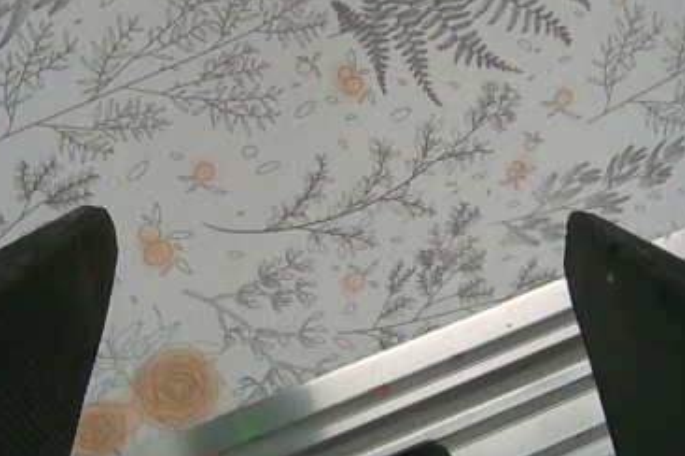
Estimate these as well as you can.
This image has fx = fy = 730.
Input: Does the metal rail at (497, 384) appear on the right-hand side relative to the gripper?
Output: Yes
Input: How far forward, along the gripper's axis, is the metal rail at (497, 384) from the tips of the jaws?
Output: 6.2 cm
